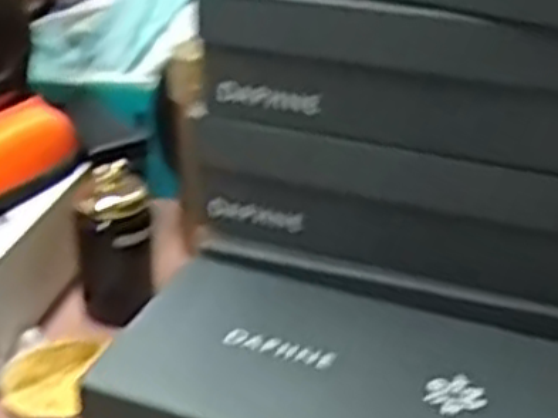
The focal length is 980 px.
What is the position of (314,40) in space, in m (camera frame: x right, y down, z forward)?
(0.023, -0.110, 0.642)

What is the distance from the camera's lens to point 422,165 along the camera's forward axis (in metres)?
0.659

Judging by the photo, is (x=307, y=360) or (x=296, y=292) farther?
(x=296, y=292)

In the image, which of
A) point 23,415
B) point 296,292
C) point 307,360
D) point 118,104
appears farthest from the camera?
point 118,104

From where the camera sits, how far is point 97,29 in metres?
1.191

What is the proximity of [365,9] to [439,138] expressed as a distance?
97 mm

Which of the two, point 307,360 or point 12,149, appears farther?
point 12,149

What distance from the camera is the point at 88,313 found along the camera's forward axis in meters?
0.967

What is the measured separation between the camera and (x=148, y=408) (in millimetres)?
574

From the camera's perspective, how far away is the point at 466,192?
65.4cm

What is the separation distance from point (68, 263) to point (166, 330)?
327 mm

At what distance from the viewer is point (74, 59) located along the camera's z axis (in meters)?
1.190

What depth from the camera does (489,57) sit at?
59.7cm

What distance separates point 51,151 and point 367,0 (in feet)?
1.558

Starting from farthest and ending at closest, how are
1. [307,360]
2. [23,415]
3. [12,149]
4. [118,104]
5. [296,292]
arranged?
[118,104] → [12,149] → [23,415] → [296,292] → [307,360]

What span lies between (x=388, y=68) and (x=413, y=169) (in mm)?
75

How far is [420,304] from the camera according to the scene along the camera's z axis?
26.49 inches

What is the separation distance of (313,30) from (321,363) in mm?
214

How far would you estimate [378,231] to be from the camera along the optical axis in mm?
695

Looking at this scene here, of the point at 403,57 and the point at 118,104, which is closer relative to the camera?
the point at 403,57

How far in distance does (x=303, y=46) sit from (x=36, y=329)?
0.432m

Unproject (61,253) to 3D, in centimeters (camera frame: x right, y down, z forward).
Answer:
(-20.8, 4.3, 92.8)

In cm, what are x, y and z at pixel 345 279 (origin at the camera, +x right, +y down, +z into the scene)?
(4.7, 5.0, 69.4)
